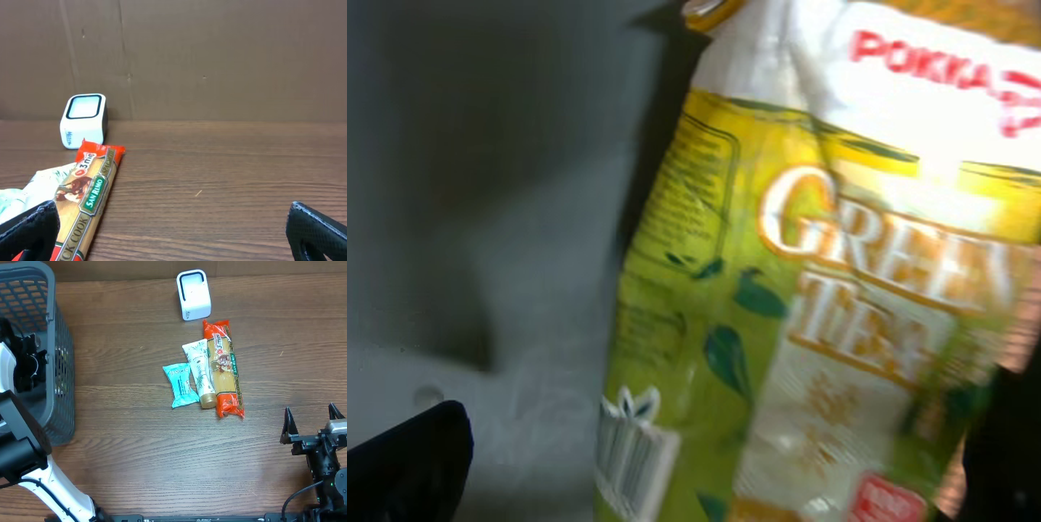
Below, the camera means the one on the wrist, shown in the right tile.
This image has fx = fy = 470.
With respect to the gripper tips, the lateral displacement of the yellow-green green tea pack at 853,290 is 26 millimetres to the right.
